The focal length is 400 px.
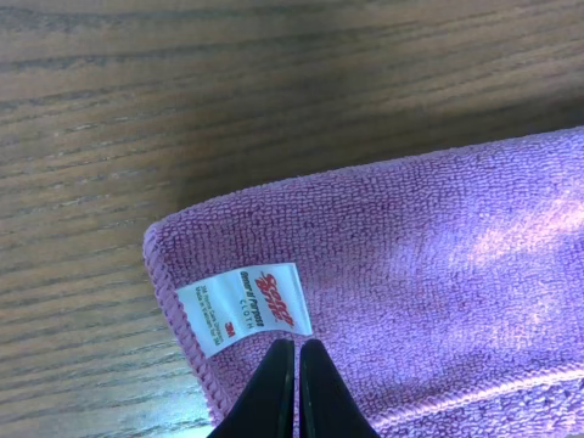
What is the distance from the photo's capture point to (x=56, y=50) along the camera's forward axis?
5.43 inches

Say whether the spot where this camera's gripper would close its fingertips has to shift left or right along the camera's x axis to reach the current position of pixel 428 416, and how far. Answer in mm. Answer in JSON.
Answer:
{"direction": "right", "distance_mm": 43}

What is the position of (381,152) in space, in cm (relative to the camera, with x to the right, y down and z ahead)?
(3.2, -2.4, 14.3)

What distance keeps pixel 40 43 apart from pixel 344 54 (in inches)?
4.23

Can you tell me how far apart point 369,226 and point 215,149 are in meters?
0.06

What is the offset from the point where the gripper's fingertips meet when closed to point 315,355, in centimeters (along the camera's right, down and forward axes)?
(0.5, -0.6, -1.4)

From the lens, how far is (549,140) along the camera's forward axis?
0.12m

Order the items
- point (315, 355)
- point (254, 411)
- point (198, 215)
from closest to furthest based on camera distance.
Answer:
point (254, 411), point (315, 355), point (198, 215)

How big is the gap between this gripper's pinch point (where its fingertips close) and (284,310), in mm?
22

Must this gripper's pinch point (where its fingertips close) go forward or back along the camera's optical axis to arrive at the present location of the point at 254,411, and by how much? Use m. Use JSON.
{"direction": "back", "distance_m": 0.035}

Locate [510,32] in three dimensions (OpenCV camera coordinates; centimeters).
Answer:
(8.2, -7.0, 14.7)

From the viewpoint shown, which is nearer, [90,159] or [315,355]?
[315,355]

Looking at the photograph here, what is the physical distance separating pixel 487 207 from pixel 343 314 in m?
0.05

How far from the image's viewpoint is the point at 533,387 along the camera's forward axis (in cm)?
12.6

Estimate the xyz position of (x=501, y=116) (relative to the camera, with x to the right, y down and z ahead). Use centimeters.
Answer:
(7.8, -3.8, 14.6)

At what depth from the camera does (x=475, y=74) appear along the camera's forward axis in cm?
14.5

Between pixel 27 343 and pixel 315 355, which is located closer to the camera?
pixel 315 355

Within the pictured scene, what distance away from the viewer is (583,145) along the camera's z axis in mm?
122

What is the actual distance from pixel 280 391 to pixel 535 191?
0.10 m

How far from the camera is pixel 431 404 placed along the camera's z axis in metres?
0.12

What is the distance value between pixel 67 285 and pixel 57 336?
0.058 feet

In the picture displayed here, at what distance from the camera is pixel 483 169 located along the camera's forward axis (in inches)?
4.65

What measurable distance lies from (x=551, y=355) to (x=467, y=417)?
3.4cm

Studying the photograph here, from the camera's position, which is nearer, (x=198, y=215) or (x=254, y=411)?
(x=254, y=411)

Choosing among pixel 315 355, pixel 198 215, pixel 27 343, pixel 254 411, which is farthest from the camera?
pixel 27 343

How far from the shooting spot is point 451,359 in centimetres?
12.4

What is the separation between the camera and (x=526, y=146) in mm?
120
